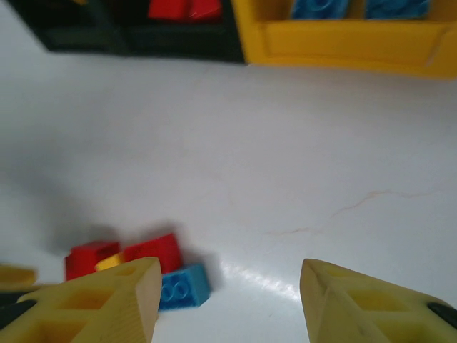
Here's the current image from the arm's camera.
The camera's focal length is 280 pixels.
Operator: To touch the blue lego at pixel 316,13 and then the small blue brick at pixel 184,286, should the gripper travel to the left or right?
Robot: left
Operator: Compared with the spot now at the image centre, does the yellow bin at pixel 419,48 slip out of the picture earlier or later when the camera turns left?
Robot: earlier
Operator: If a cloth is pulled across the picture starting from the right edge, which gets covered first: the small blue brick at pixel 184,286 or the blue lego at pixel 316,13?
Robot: the blue lego
